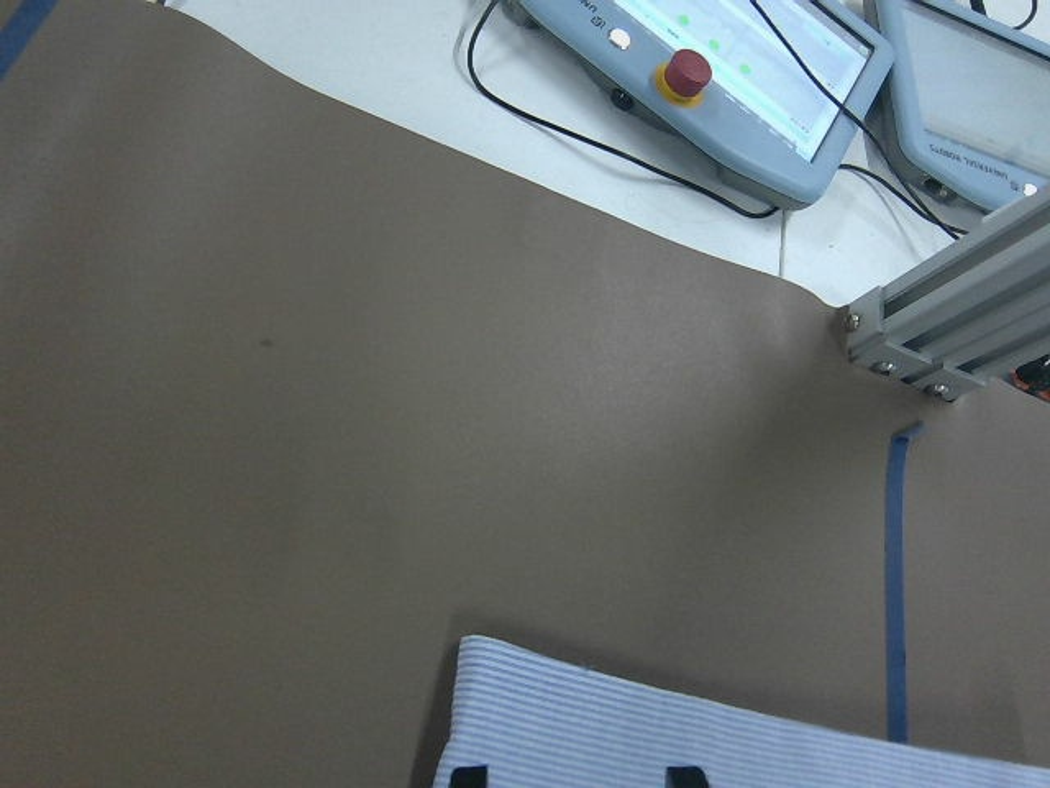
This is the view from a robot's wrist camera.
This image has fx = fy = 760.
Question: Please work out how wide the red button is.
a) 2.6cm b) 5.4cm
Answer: a)

